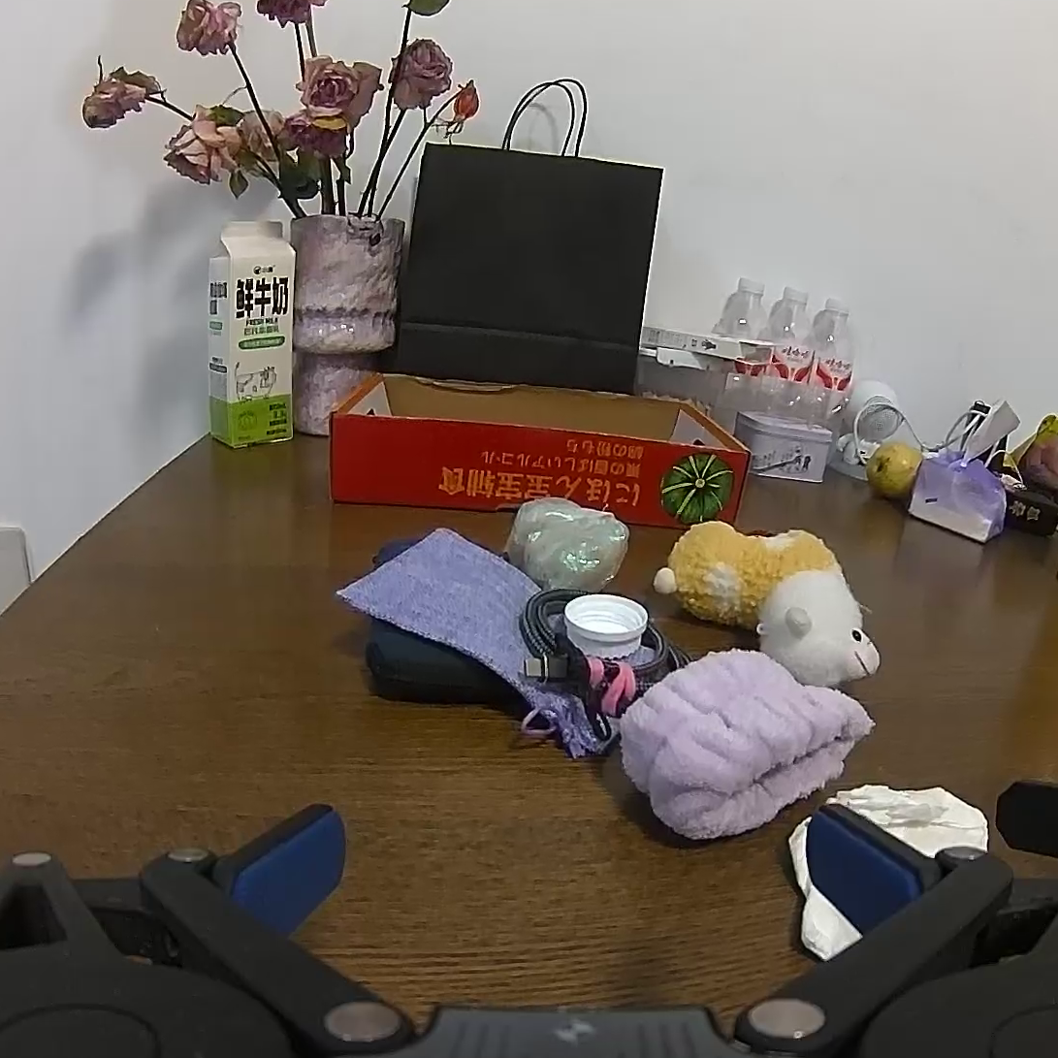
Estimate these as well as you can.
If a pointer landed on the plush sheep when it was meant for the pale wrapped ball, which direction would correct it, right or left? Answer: left
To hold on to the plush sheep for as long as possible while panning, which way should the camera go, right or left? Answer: right
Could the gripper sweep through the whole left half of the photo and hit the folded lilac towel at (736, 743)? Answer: no
